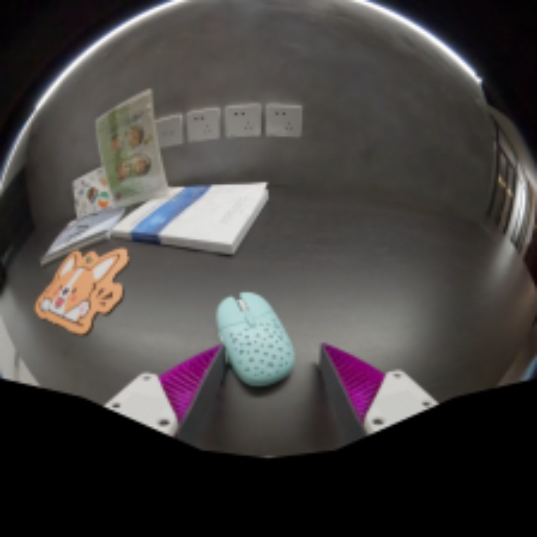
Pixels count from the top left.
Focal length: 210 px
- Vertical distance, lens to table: 19.2 centimeters
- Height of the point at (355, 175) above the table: 5.5 centimeters
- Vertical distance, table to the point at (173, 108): 26.2 centimeters
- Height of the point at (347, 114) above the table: 22.9 centimeters
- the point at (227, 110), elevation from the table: 22.5 centimeters
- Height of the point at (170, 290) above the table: 0.0 centimeters
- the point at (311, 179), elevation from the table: 3.0 centimeters
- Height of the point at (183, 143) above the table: 14.7 centimeters
